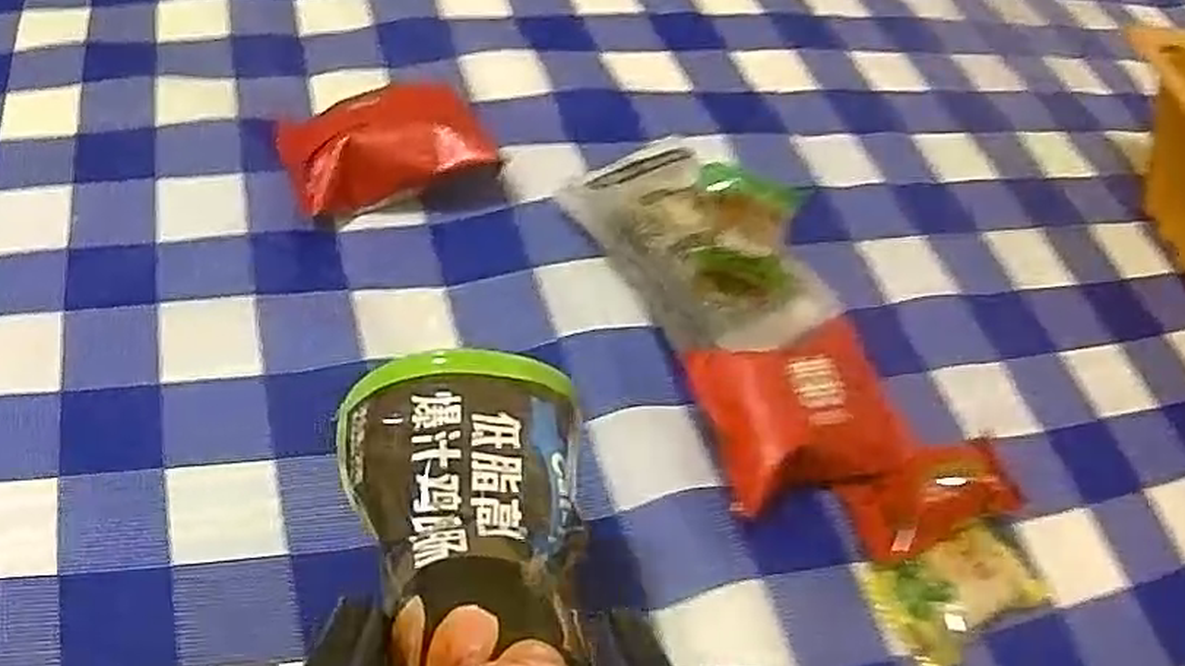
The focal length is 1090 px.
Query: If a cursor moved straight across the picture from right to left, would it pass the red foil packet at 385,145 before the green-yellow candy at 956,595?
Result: no
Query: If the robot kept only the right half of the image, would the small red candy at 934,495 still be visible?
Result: yes
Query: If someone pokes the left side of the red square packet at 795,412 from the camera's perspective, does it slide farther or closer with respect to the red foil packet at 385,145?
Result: farther
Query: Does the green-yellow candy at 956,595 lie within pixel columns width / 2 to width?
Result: yes
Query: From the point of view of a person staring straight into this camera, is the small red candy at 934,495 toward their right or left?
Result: left
